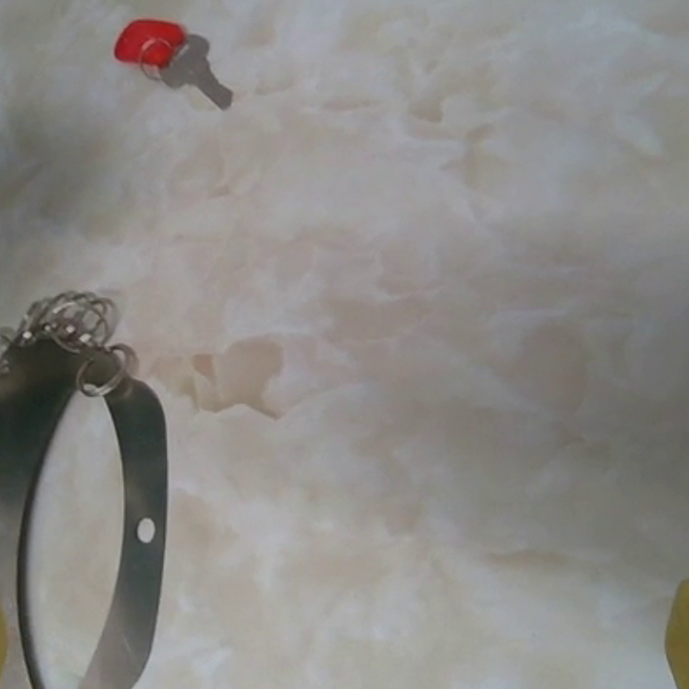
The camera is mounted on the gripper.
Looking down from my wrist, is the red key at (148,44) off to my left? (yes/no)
yes
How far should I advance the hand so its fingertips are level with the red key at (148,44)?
10.7 in
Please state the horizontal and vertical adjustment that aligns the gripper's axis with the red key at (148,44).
3.3 in left, 2.6 in up
